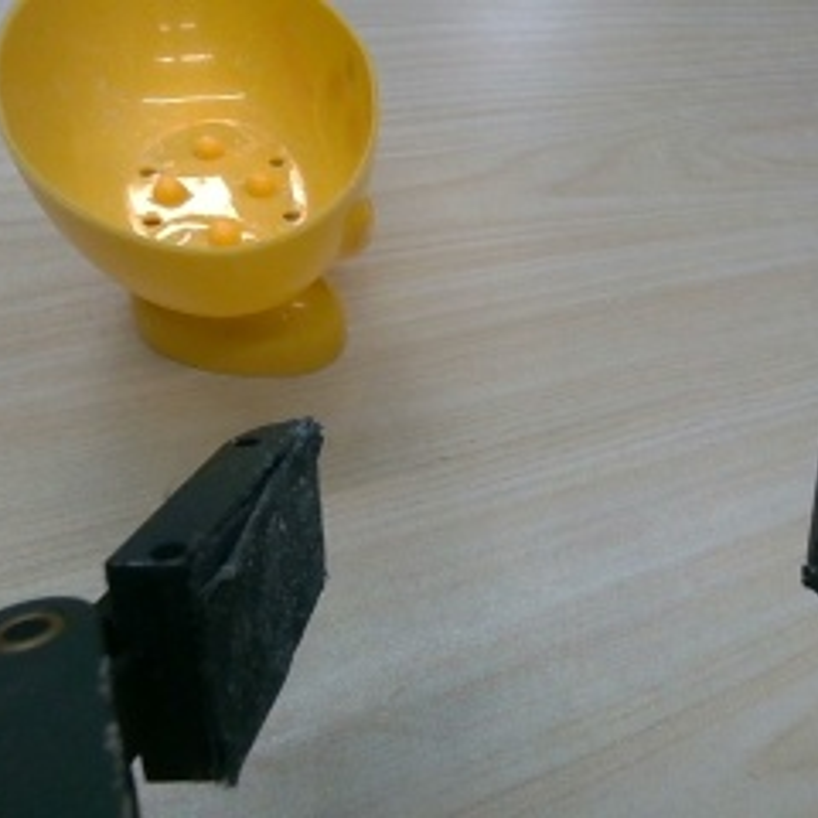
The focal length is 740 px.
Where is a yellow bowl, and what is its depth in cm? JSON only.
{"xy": [189, 110], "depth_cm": 19.3}
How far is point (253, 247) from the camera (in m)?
0.127
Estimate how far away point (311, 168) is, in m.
0.188
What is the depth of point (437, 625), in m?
0.147
